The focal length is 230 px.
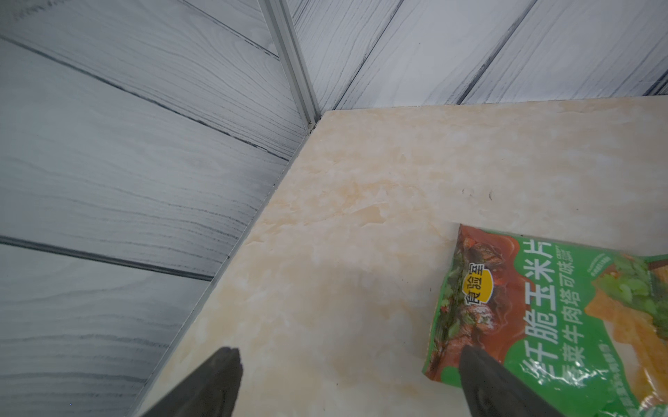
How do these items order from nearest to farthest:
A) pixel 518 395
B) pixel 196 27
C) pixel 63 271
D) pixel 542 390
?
pixel 518 395
pixel 542 390
pixel 63 271
pixel 196 27

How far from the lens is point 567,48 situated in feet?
0.95

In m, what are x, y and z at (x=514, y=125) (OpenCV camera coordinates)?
(0.231, -0.115, 0.310)

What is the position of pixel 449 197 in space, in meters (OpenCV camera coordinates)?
(0.121, -0.021, 0.259)

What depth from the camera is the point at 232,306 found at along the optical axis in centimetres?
23.5

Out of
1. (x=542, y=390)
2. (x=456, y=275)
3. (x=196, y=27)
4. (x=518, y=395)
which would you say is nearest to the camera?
(x=518, y=395)

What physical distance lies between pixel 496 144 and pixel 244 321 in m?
0.35

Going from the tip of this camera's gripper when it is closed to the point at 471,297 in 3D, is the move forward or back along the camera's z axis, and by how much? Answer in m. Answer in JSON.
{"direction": "forward", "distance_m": 0.069}

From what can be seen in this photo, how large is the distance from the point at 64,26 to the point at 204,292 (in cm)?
28.4

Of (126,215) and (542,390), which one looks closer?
(542,390)

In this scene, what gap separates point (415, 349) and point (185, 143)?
1.105 feet

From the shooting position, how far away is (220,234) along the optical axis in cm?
34.6

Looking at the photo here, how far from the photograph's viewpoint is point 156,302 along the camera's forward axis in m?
0.27

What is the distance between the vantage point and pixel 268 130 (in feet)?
1.34

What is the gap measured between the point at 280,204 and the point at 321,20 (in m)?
0.27

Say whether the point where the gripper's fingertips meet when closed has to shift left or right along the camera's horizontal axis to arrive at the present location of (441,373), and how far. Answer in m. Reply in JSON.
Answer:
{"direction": "right", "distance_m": 0.065}

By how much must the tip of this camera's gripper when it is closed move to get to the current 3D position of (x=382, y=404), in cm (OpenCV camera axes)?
(3.0, 7.5, 7.2)

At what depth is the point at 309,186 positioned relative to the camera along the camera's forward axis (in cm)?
32.3

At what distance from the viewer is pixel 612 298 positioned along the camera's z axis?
0.15m

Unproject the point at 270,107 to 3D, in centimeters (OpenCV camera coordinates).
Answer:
(-12.2, -18.0, 40.6)

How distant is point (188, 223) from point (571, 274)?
38.4 centimetres

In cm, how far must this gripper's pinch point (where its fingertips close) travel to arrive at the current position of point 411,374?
11.1

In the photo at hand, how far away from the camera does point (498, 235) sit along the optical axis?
18.9cm

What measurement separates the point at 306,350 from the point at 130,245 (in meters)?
0.22

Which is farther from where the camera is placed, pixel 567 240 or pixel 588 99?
pixel 588 99

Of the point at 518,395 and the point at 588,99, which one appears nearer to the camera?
the point at 518,395

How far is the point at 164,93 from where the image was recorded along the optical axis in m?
0.27
